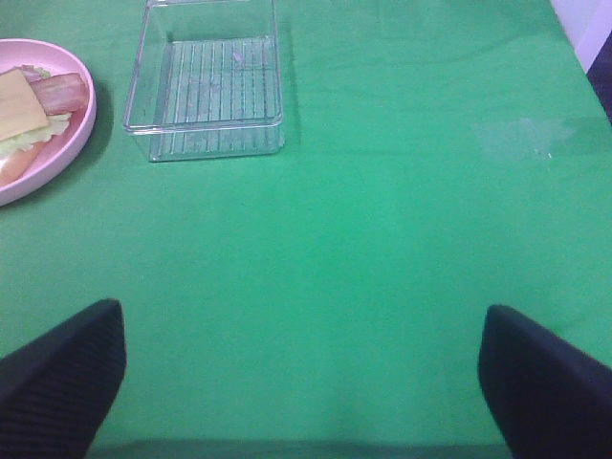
The distance between the lens and the spot at (4, 426) is 7 cm.
Between the spot at (607, 323) and the spot at (568, 390), the greater distance from the camera belongs to the spot at (607, 323).
The range from the camera to the spot at (188, 115) is 46 cm.
Judging by eye, the spot at (506, 159) is 42 cm from the camera.
Between the spot at (87, 348) and the spot at (125, 18), the more distant from the lens is the spot at (125, 18).
Measured point to point, the spot at (506, 159) and the spot at (568, 390) are 37 cm apart.
distance from the spot at (188, 115) to the spot at (87, 348) is roughly 39 cm
